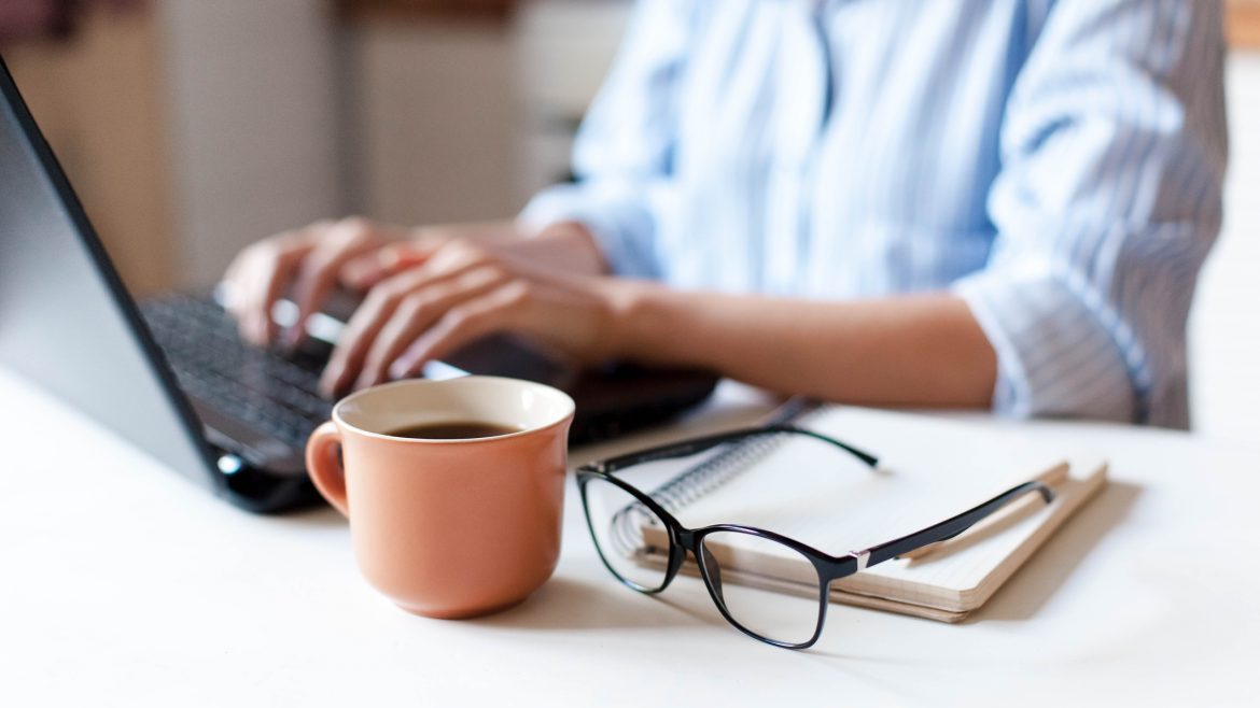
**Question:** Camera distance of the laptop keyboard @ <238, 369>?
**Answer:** approximately 90.2 centimetres

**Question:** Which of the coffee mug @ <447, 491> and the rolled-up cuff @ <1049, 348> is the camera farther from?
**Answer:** the rolled-up cuff

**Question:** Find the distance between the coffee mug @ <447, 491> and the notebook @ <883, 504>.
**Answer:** approximately 18.6 centimetres

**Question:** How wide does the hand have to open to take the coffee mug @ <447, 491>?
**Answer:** approximately 8.7 centimetres

